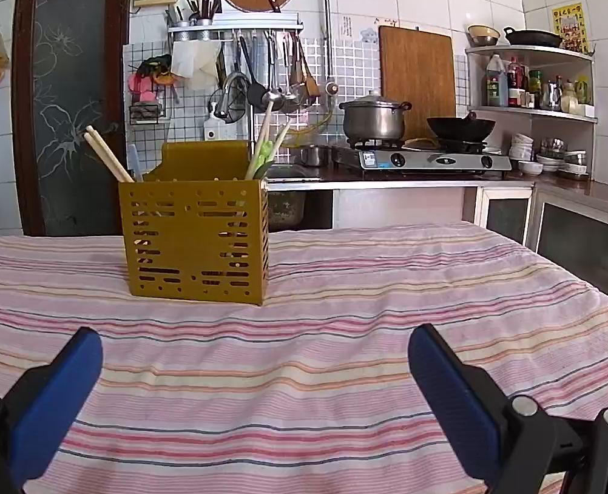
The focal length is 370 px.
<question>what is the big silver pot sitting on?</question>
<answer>the silver pot is on the gas stove, next to a dark wok.</answer>
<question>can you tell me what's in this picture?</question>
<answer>it's a kitchen seen from over a table with a striped cloth, with a yellow slotted basket holding sticks in front and a gas stove, pots and hanging utensils behind.</answer>
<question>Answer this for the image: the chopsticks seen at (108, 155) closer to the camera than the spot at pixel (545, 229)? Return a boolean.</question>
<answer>True</answer>
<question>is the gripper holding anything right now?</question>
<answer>no, its jaws are open and there's nothing between them but the cloth-covered table in view.</answer>
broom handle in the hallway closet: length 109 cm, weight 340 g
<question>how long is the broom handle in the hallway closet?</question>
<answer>the broom handle is 109 cm long.</answer>
